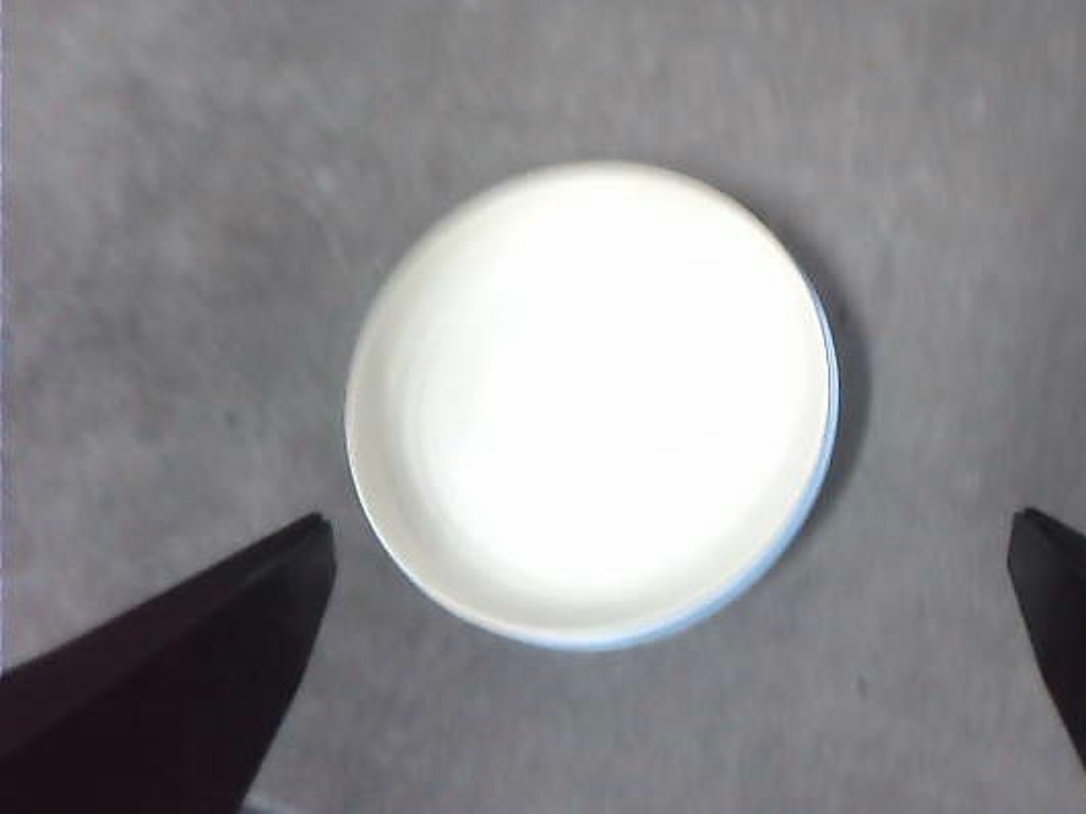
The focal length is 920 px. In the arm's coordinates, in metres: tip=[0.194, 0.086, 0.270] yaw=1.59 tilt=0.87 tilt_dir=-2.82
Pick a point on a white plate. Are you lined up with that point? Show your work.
White plate: at (594, 393)
Going straight down, the gripper lands at: (888, 687)
Error right in the picture ≈ -0.114 m
Error up in the picture ≈ 0.119 m
Picture right, in the arm's axes = (cos(yaw), sin(yaw)) = (cos(1.59), sin(1.59)) = (-0.019, 1.000)
Picture up, in the arm's axes = (-sin(yaw), cos(yaw)) = (-1.000, -0.019)
Move = error right × picture right + error up × picture up = -0.114 × (-0.019, 1.000) + 0.119 × (-1.000, -0.019) = (-0.117, -0.116) m
Goal = tip + move = (0.194, 0.086) + (-0.117, -0.116) = (0.077, -0.030) m
Distance to move = √((-0.117)² + (-0.116)²) = 0.165 m
Lined up (within 0.02 m)? 0.165 ≥ 0.02, so no
